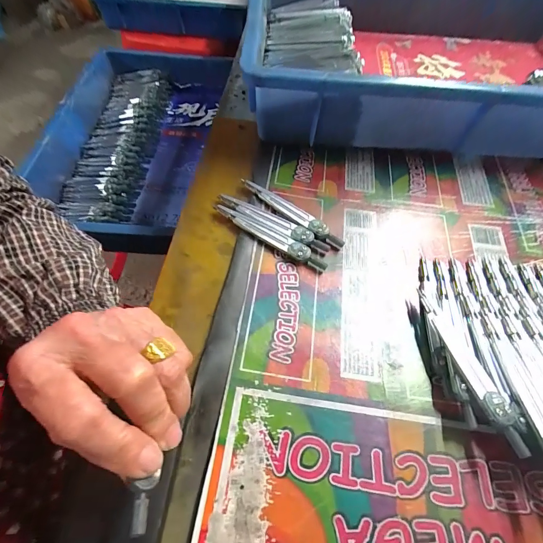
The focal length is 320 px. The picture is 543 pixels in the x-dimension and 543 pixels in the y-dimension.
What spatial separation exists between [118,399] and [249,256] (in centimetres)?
14.7

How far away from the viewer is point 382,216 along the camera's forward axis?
29.1 cm

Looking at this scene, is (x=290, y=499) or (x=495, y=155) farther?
(x=495, y=155)

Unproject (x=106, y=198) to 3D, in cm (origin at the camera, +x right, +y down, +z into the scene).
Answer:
(-24.4, -10.8, 46.7)

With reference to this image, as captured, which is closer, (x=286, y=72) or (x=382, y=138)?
(x=286, y=72)

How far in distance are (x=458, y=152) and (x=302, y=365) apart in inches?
10.96

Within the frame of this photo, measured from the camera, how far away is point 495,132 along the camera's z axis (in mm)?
299

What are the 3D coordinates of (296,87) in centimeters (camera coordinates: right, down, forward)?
(2.1, -15.4, 26.4)

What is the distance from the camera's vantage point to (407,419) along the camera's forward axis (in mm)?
203

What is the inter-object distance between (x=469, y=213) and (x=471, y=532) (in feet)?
0.800

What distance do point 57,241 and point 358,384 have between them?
0.264 m

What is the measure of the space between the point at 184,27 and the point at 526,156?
77.9 cm

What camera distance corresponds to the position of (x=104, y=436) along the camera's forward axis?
130 millimetres

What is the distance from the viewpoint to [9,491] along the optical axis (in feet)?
0.723

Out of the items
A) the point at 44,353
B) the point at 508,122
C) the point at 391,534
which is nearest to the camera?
the point at 44,353

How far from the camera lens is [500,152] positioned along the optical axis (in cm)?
32.6

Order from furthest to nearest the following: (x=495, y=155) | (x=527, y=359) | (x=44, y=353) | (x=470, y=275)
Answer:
(x=495, y=155) → (x=470, y=275) → (x=527, y=359) → (x=44, y=353)

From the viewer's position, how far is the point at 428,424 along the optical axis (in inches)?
7.95

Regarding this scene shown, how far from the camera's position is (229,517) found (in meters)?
0.172

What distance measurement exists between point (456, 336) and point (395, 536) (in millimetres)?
126

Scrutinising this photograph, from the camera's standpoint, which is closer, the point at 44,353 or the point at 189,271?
the point at 44,353

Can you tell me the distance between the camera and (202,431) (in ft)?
0.633

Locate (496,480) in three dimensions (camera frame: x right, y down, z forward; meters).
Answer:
(0.134, 0.125, 0.188)
